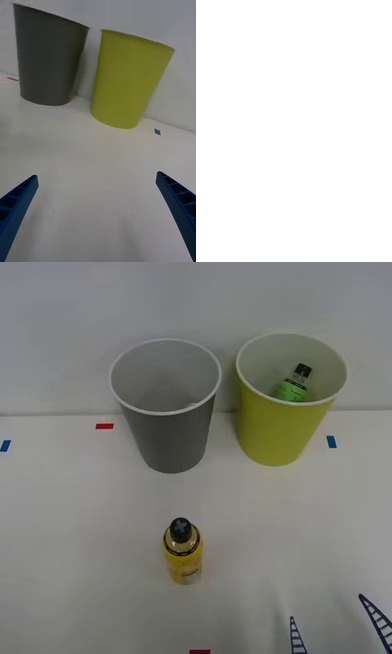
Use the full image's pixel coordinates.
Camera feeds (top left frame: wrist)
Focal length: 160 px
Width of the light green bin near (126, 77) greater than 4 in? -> yes
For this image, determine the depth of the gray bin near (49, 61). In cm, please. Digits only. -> 41.0
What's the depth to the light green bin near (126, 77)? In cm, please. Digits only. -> 38.8
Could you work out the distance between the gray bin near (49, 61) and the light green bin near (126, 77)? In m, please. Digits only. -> 0.202
